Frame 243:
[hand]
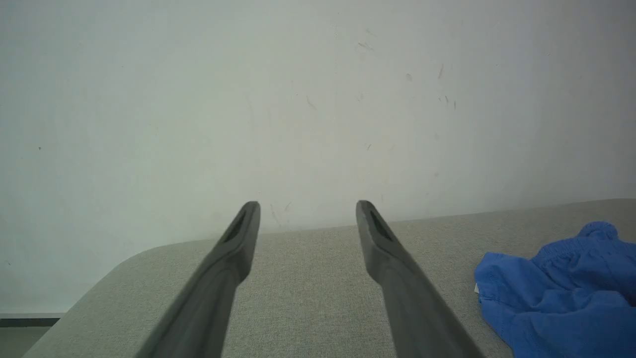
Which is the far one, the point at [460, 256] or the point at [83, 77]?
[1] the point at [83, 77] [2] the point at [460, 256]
[1] the point at [83, 77]
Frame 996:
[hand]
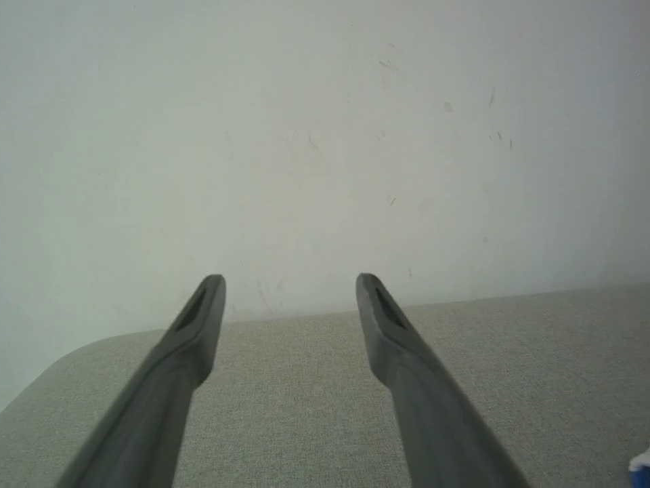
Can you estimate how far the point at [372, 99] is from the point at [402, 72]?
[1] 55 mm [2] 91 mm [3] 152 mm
[1] 55 mm
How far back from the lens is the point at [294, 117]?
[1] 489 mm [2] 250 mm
[1] 489 mm
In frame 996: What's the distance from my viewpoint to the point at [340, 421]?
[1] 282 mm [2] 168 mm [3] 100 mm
[1] 282 mm
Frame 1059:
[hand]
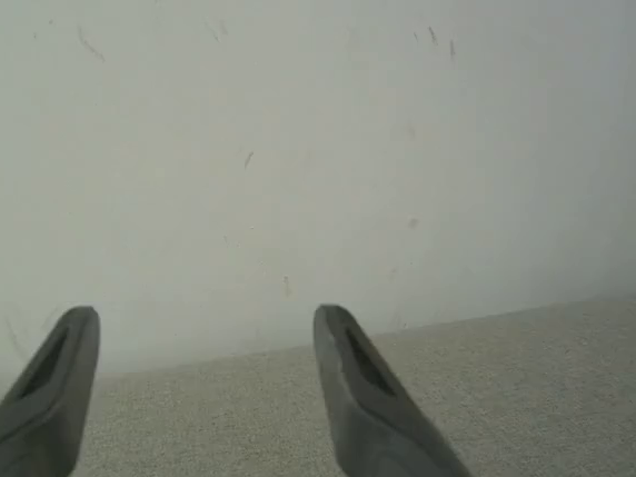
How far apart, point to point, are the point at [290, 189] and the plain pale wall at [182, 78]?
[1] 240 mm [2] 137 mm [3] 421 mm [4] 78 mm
[2] 137 mm
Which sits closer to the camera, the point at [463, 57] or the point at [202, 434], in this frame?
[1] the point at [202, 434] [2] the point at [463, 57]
[1] the point at [202, 434]
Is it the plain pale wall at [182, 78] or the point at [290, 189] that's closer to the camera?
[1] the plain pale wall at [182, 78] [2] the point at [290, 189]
[1] the plain pale wall at [182, 78]
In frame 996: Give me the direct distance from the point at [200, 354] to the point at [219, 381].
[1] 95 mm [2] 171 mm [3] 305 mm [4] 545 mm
[3] 305 mm
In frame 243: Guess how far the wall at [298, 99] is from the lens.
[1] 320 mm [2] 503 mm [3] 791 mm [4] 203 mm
[2] 503 mm
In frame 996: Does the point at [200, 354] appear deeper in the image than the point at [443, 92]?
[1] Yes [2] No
[2] No
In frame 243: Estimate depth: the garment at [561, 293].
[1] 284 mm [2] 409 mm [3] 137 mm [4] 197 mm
[4] 197 mm
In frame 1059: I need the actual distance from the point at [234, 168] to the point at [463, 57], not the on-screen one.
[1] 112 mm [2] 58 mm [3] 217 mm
[3] 217 mm
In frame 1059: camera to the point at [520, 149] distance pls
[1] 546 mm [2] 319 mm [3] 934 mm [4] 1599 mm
[1] 546 mm
